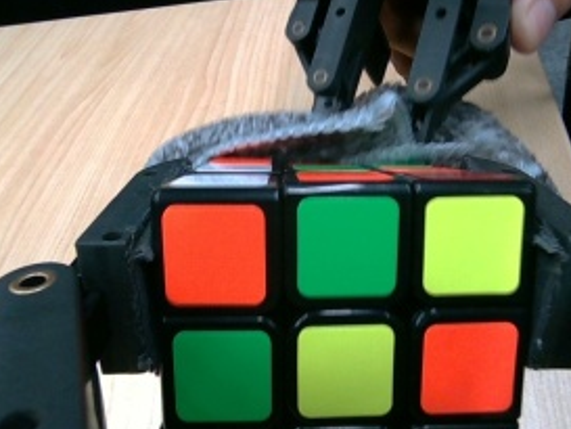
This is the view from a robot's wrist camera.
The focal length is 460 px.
Q: distance from camera to pixel [113, 335]? [cm] A rough figure will do. Just the number.
A: 8
Q: Depth ordering question: pixel [231, 289] in front of pixel [511, 99] relative to the camera? Reply YES or NO.
A: YES.
Q: Of the two, pixel [9, 74] and pixel [371, 72], which is closest to the camera?
A: pixel [371, 72]
Q: What distance separates pixel [183, 201] from pixel [511, 99]? [cm] A rough figure will do. Just the number.
A: 28
Q: Distance from camera to pixel [183, 201]: does it exceed 10cm? Reply YES or NO.
A: NO.
Q: how far is it pixel [113, 335] to pixel [9, 74]
[cm] A rough figure will do. Just the number.
A: 46
